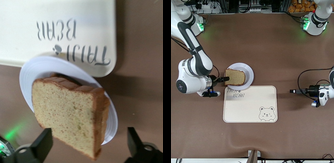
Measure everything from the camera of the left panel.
Does the plate at pixel <112, 119> lie closer than 1 in to the tips of the claw?
Nope
The slice at pixel <67, 112>: offset from the fingertips, in the hand frame?
Left 1.4 in, then up 0.4 in, then forward 1.4 in
